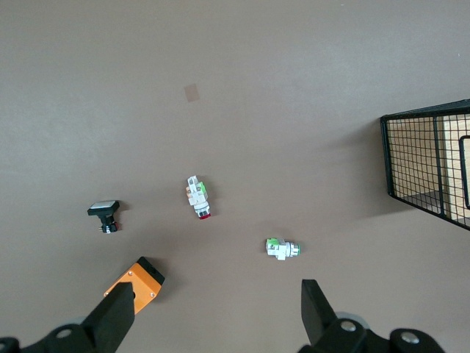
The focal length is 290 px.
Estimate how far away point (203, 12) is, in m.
0.503
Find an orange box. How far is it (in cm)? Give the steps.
Pixel: (145, 279)
Edges: (122, 274), (149, 301)
Span in pixels = √((149 - 122)² + (301 - 274)²) = 38 px
True span ≈ 7.1 cm
Depth = focal length × true span / span in pixels = 290 × 7.1 / 38 = 54.2 cm
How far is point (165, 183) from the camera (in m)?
0.560
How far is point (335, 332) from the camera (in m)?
0.102
